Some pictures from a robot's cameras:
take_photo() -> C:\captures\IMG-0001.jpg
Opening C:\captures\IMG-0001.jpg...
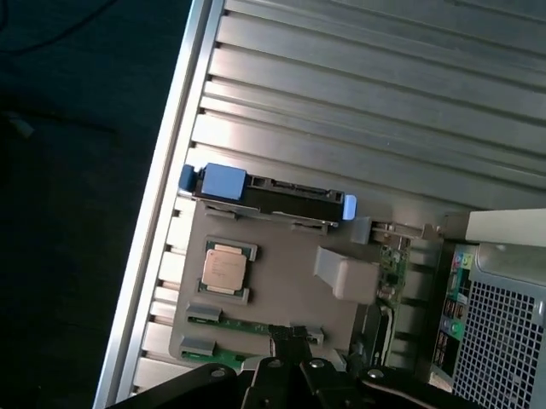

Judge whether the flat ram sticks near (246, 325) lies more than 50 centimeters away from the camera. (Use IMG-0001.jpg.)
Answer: no
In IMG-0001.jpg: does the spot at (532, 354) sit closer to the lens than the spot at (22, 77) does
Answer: yes
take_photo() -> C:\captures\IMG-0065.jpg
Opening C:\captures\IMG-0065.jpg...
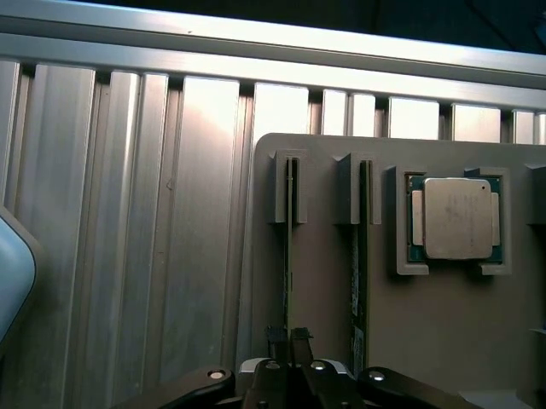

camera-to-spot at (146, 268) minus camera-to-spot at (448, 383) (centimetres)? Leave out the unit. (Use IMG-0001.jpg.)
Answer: 5.5
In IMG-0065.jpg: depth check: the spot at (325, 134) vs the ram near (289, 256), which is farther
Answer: spot at (325, 134)
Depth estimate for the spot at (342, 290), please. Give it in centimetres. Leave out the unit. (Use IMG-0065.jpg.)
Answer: 18.0
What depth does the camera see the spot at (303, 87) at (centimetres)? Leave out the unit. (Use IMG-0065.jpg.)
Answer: 19.5
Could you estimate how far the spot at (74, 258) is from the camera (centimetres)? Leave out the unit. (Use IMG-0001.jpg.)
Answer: 122.3
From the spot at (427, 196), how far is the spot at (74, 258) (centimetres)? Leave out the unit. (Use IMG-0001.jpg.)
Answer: 124.7
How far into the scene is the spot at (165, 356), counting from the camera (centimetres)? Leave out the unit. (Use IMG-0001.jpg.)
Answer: 37.4
